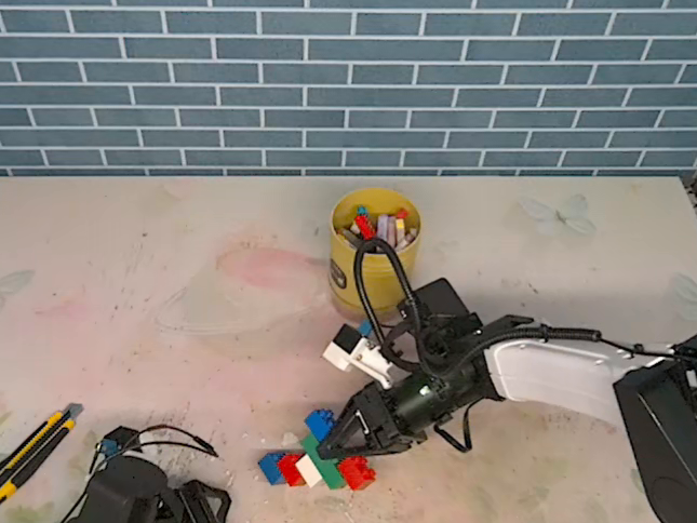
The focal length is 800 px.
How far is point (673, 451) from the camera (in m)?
0.528
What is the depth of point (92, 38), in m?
1.069
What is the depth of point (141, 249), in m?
1.155
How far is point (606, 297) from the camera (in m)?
1.114
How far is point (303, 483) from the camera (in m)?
0.881
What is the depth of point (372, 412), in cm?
82.3
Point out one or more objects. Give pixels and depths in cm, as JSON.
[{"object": "yellow black utility knife", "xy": [0, 483], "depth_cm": 90.8}]
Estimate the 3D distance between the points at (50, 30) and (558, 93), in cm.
71.1
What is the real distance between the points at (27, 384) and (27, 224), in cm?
29.0
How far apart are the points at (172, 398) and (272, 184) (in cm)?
40.4
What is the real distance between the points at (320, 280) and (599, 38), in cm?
49.9
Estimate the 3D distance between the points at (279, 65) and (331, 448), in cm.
53.3
